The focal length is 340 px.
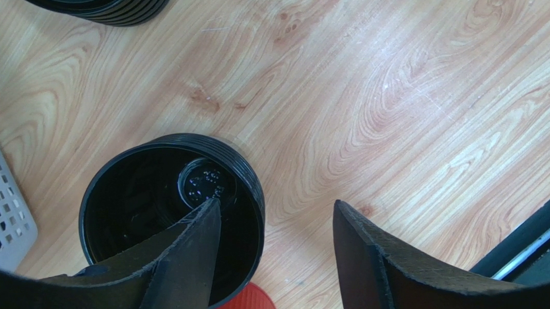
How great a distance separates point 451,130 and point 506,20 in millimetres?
95

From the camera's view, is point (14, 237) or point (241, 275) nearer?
point (241, 275)

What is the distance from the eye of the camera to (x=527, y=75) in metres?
0.277

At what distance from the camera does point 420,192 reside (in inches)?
11.56

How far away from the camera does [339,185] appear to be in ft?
0.956

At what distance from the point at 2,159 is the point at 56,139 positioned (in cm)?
4.3

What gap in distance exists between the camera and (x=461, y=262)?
1.004ft

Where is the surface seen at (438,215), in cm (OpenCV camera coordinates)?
(14.8, 5.5, 29.8)

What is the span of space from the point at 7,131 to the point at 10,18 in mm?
90

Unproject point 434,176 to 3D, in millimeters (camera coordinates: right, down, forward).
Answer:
(140, 19, 291)

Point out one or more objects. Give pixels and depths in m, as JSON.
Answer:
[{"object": "takeout coffee", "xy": [137, 203], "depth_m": 0.204}]

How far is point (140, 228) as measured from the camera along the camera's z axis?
0.661 feet

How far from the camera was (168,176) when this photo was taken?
0.762 ft

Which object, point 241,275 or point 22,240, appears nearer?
point 241,275

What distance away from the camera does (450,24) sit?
10.61 inches

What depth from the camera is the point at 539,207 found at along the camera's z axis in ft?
0.977

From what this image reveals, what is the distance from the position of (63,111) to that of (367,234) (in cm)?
27.5

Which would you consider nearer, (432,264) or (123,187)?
(432,264)
